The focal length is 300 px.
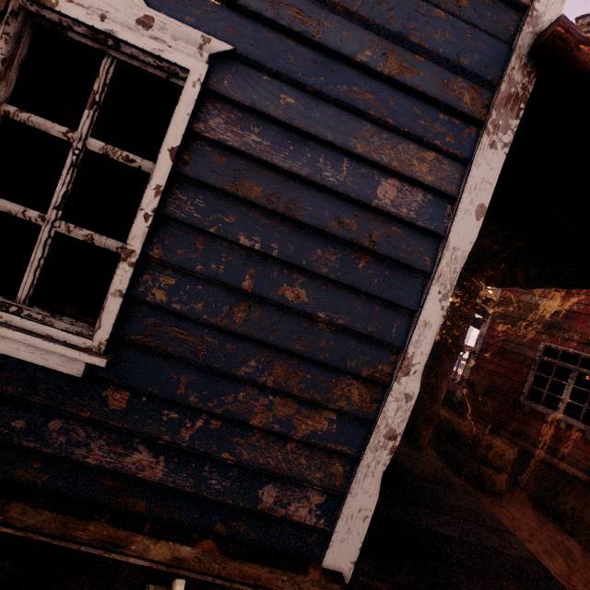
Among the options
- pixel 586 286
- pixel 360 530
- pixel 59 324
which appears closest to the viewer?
pixel 59 324

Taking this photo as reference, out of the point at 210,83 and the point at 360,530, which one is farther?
the point at 360,530

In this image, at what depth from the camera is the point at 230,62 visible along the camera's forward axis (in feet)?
4.74

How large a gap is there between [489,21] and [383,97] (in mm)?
729

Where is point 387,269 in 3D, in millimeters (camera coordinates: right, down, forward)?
(494, -135, 1574)

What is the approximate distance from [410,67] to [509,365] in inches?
318

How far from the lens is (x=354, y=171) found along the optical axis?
1529mm

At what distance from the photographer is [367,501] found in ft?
5.22

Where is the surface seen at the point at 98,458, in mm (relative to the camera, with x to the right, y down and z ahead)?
(-969, 805, 1452)

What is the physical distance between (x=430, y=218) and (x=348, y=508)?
1.62 meters

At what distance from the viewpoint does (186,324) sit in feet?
4.85

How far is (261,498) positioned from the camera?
1552mm

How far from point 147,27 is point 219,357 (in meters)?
1.59

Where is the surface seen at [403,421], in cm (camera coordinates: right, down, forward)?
(59, 69, 160)

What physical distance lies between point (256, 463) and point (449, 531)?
6.41 feet

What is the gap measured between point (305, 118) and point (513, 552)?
11.7 feet

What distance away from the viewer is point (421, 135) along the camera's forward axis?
1545 mm

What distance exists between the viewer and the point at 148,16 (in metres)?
1.36

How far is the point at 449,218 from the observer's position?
62.7 inches

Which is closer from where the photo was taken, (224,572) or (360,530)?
(224,572)

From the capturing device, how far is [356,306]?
5.13ft

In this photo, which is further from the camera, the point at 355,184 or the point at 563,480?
the point at 563,480

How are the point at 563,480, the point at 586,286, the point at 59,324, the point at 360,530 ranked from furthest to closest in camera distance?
the point at 563,480
the point at 586,286
the point at 360,530
the point at 59,324
